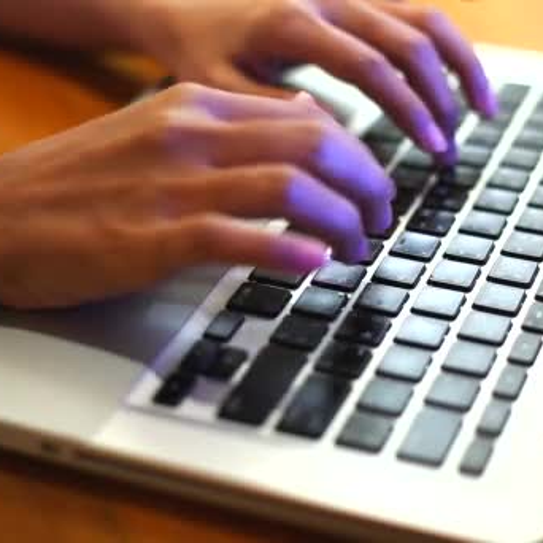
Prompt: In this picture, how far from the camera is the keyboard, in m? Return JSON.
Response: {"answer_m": 0.741}

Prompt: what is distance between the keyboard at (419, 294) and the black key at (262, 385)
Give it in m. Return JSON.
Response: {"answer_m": 0.094}

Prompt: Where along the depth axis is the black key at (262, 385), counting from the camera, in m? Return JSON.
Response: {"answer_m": 0.688}

